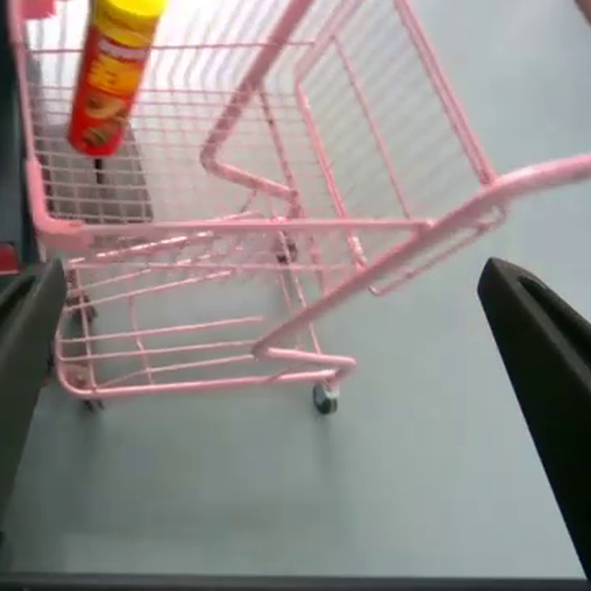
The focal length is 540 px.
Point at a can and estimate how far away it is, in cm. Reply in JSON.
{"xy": [115, 76], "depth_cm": 54.6}
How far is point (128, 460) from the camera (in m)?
1.09
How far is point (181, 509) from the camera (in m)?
1.08
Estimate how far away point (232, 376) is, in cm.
118.2
